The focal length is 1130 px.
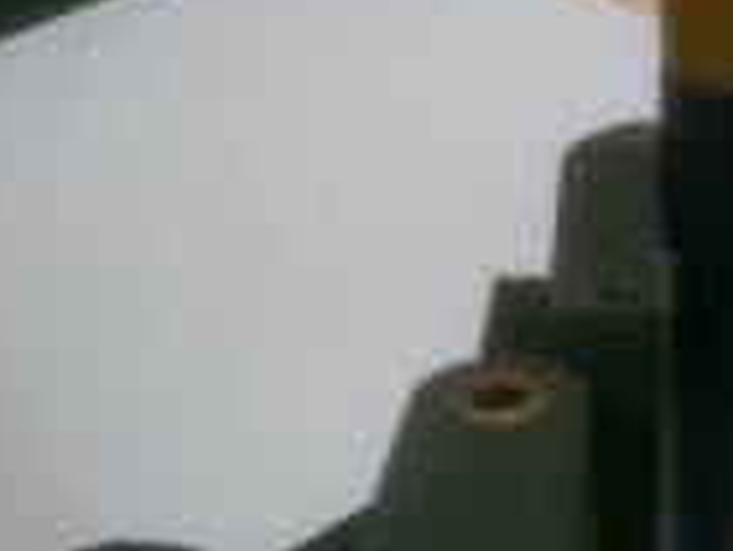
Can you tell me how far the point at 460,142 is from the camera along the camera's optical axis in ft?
1.393

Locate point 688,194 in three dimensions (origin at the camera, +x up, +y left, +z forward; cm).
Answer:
(0.6, -2.4, 8.1)

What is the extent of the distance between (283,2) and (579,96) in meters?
0.160

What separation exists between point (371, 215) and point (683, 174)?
32.1 cm

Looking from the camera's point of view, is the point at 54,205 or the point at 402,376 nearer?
the point at 402,376

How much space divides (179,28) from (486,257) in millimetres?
217

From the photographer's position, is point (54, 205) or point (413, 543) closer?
point (413, 543)

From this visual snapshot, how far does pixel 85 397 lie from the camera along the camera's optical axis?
0.364 meters

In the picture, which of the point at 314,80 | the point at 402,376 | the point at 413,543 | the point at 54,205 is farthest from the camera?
the point at 314,80

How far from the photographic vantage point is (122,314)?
388 mm

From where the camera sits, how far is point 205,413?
34.9cm

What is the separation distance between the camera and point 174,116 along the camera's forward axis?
1.537ft

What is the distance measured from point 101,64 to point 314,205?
15.0 centimetres

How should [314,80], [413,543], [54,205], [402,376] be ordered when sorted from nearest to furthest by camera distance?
[413,543] → [402,376] → [54,205] → [314,80]

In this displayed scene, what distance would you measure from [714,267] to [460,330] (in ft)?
0.888

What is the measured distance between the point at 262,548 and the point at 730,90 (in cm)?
25.4

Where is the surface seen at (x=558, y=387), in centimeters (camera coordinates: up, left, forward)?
(-0.7, -1.2, 6.8)

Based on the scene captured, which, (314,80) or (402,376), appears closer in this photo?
(402,376)

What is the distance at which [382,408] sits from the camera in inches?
13.25

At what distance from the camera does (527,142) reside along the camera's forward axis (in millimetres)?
417

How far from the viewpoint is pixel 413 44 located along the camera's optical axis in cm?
48.2

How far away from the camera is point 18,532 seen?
332mm

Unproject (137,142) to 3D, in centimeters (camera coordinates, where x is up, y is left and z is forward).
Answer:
(5.2, 8.5, 46.0)
